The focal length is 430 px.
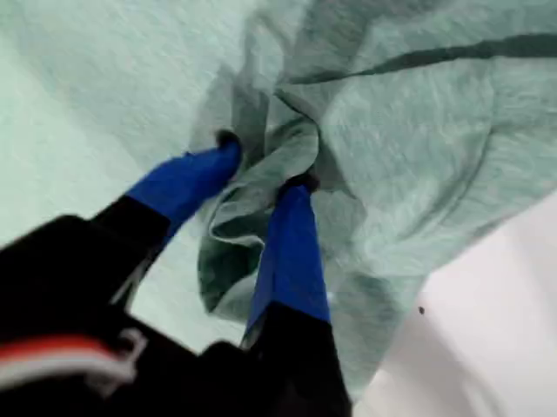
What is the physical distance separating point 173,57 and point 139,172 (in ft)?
0.220

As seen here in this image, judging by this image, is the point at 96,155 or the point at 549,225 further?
the point at 96,155

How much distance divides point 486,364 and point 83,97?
235mm

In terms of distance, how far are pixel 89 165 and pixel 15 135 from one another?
61mm

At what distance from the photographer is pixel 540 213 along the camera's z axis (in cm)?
15.4

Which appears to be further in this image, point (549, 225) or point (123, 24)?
point (123, 24)

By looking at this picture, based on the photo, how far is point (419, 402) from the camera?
0.676ft

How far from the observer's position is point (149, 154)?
227 mm

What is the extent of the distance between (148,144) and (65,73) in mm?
61

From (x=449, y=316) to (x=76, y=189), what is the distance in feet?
0.717

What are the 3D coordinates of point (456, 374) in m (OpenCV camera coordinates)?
(0.080, 0.074, 0.191)

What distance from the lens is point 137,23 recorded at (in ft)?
0.657

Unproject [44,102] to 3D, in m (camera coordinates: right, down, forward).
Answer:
(-0.132, -0.061, 0.247)

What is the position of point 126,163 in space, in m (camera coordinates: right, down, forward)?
(-0.082, -0.025, 0.236)

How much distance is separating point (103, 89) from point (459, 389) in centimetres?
22.6

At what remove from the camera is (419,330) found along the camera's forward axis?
0.190 m

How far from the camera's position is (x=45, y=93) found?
243 millimetres

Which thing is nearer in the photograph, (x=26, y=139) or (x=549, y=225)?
(x=549, y=225)

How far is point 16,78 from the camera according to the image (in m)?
0.250

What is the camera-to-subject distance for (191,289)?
0.251 meters

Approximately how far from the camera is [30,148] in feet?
0.875
